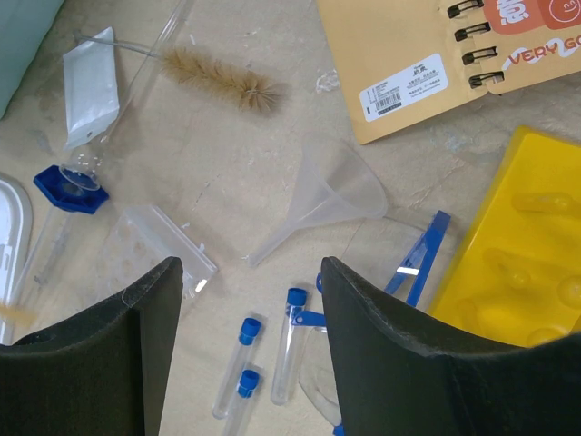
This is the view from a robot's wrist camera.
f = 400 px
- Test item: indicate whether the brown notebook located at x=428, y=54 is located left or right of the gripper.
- Right
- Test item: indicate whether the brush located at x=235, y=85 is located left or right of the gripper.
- Left
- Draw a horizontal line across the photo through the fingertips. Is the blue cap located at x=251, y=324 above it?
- No
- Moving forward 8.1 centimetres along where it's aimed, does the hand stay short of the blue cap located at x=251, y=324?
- No
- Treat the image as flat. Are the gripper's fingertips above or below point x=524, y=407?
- Above
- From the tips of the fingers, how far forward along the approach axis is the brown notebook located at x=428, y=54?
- About 12.3 centimetres
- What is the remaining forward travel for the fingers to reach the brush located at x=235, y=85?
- About 17.1 centimetres
